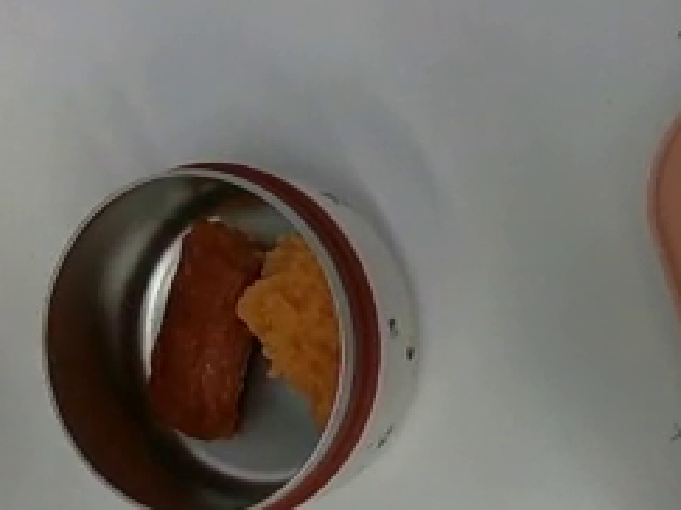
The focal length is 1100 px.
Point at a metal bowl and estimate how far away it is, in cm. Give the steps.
Pixel: (119, 270)
Edge pixels: (46, 344), (416, 344)
Apparent size = 416 - 46 = 370 px
Real size ≈ 12.2 cm
Depth = focal length · real size / apparent size = 1100 · 12.2 / 370 = 36.3 cm
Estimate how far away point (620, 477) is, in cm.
34.8
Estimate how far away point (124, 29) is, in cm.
39.9
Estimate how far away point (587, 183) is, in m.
0.343
